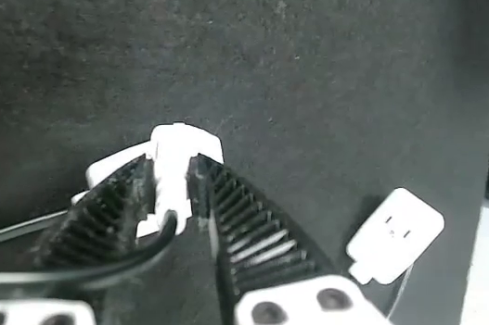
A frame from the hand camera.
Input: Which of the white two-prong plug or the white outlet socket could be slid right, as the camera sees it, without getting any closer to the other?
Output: the white outlet socket
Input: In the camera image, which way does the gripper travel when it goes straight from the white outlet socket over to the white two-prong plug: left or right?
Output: left
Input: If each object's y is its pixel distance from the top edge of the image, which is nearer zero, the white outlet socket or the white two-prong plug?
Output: the white two-prong plug
